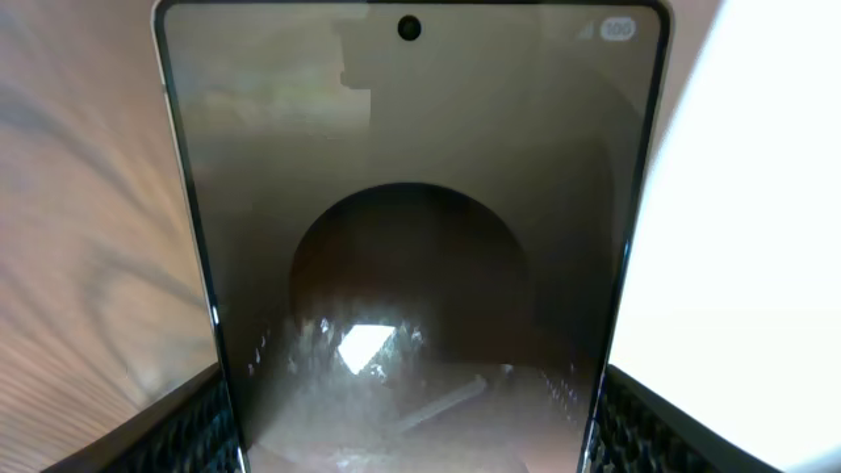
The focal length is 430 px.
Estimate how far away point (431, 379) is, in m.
0.083
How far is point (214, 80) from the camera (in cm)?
6.6
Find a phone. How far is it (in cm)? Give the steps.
Position in the image: (413, 135)
Edge pixels: (195, 236), (630, 236)
Size in the image = 630 - 195 = 435 px
Real size ≈ 7.6 cm
Depth = focal length × real size / size in the image = 430 × 7.6 / 435 = 7.5 cm
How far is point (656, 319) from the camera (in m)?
0.658
